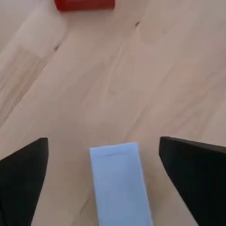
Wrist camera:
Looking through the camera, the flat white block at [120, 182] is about 5.5 in away.
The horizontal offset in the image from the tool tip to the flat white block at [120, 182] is 0.5 in to the right.
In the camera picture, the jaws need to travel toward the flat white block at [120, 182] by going down.
